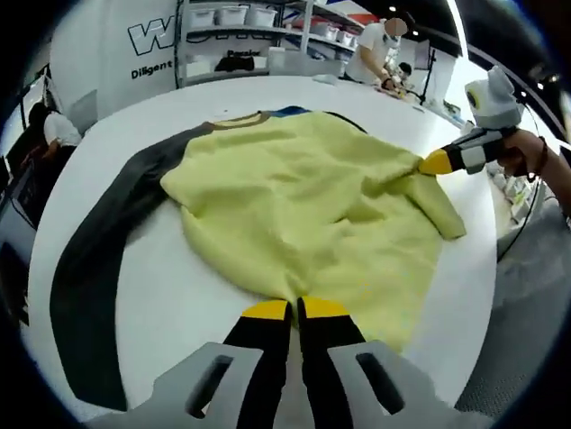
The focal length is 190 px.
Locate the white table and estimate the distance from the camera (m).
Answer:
(159, 296), 0.117 m

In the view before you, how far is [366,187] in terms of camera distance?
188 millimetres

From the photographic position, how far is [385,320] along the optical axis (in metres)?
0.107

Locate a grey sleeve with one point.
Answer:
(96, 269)

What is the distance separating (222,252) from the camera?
5.38 inches

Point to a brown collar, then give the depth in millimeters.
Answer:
[239,120], 325 millimeters

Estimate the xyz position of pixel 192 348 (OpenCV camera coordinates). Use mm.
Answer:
(-65, 92, 96)

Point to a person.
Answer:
[376,52]

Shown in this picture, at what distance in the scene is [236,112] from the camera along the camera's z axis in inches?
15.07

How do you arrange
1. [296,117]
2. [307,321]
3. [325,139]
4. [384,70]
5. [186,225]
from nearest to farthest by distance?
1. [307,321]
2. [186,225]
3. [325,139]
4. [296,117]
5. [384,70]

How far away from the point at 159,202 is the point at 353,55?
6.132 feet

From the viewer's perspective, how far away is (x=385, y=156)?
0.217 m

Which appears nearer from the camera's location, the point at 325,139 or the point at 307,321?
the point at 307,321

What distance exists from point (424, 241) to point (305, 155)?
17.4cm

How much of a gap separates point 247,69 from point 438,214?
2244 mm

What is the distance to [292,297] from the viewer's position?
11.3cm

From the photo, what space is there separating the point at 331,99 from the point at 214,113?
1.312 feet

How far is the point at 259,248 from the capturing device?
137 millimetres

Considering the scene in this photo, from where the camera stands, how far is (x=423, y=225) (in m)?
0.179

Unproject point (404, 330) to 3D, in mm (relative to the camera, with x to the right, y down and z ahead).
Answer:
(91, 90, 106)

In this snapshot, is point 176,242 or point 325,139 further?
point 325,139
